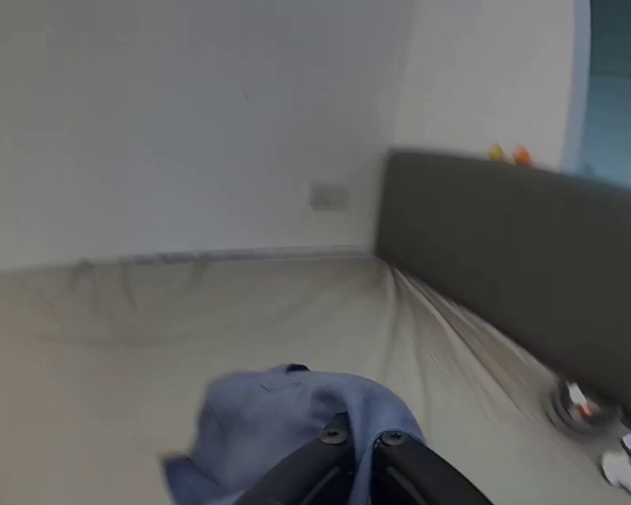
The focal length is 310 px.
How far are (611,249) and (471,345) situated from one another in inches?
15.24

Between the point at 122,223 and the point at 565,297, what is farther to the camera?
the point at 122,223

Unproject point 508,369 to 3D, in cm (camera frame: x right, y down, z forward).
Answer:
(42.0, 25.5, 56.4)

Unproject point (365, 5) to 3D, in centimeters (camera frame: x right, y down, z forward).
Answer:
(13.2, -86.1, 86.3)

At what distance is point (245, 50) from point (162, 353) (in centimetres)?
85.8

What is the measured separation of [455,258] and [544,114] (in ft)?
1.573

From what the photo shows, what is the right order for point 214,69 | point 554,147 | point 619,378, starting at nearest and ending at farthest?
point 619,378, point 554,147, point 214,69

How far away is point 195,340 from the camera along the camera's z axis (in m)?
0.620

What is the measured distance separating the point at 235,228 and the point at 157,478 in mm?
785

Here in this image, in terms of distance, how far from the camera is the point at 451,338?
665mm

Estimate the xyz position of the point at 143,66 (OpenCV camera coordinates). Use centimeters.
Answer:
(-53.5, -56.2, 76.2)

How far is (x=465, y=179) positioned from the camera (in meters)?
0.769

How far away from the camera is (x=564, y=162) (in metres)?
0.594

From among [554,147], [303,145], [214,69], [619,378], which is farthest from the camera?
[303,145]

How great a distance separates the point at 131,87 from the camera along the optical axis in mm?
772

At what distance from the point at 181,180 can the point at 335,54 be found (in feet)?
2.063

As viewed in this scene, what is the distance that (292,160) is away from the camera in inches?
39.21

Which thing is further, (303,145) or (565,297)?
(303,145)

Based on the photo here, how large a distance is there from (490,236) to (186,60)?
100.3cm

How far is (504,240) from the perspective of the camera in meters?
0.677

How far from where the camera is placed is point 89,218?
0.852 metres

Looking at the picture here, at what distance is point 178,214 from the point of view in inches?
36.96

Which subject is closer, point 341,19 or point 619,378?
point 619,378
